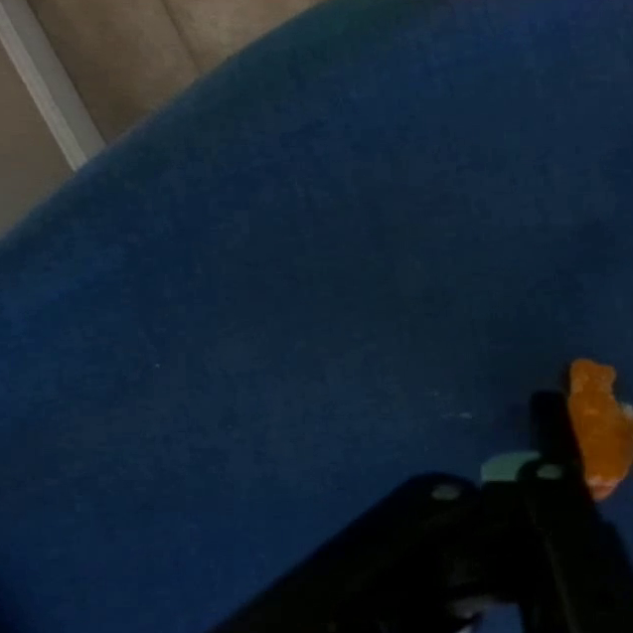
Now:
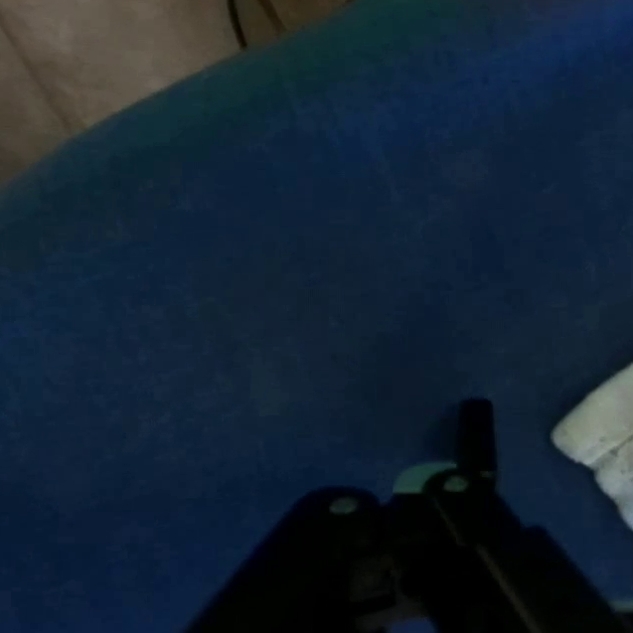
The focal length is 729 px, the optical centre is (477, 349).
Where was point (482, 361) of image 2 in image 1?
[613, 249]
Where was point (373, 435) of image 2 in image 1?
[506, 317]
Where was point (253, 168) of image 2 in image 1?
[411, 60]
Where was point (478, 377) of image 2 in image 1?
[609, 265]
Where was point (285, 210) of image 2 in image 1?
[437, 100]
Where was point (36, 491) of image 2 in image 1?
[211, 351]
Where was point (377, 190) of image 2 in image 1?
[522, 82]
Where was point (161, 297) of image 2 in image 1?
[325, 180]
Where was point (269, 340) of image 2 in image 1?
[417, 222]
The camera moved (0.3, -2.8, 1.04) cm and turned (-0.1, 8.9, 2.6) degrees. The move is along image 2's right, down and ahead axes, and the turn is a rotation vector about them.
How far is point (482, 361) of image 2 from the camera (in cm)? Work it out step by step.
Same point in image 1: (613, 249)
Lens distortion: small
Without the rotation = (613, 249) rotated by (0.1, -8.9, -2.6) degrees = (494, 246)
Parallax in y = 246 - 361 = -115 px
Pixels from centre = 246 - 349 = -103 px
Depth = (focal length * move down - pixels from centre * move ahead) / parallax = (729 * (-2.8) - (-103) * 1.04) / (-115) = (-2041.2 - (-107.12)) / (-115) = -1934.08 / (-115) = 16.8 cm
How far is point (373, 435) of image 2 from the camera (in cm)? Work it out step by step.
Same point in image 1: (506, 317)
Lens distortion: small
Without the rotation = (506, 317) rotated by (0.1, -8.9, -2.6) degrees = (391, 317)
Parallax in y = 317 - 435 = -118 px
Pixels from centre = 317 - 349 = -32 px
Depth = (focal length * move down - pixels from centre * move ahead) / parallax = (729 * (-2.8) - (-32) * 1.04) / (-118) = (-2041.2 - (-33.28)) / (-118) = -2007.92 / (-118) = 17.0 cm
